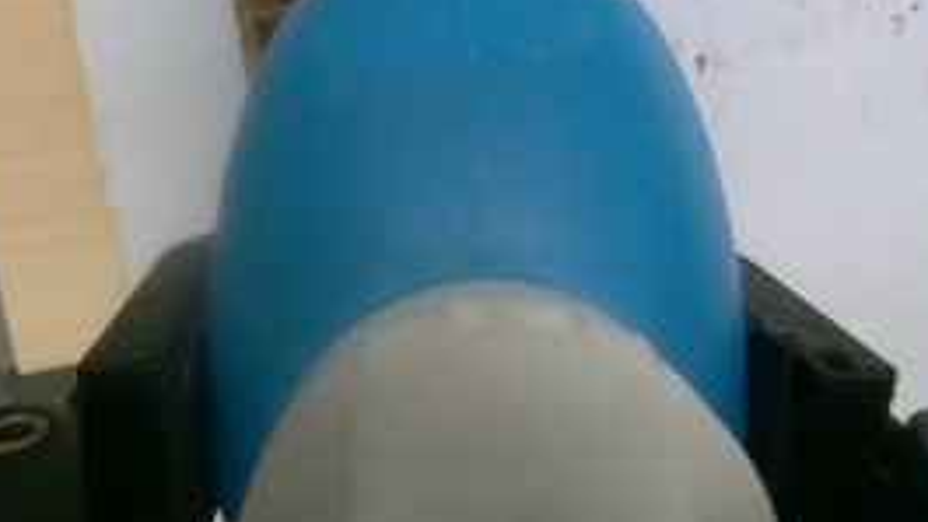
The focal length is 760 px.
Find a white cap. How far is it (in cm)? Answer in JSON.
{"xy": [509, 506], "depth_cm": 5.4}
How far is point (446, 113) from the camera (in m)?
0.071
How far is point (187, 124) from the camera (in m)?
0.393
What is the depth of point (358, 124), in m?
0.073
